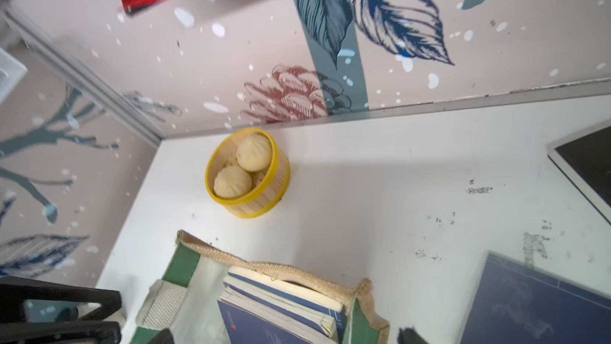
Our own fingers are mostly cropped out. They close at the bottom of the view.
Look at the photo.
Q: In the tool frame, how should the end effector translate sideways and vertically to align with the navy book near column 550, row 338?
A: 11.0 inches right and 6.0 inches down
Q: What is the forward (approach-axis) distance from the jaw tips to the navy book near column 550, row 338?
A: 4.5 inches
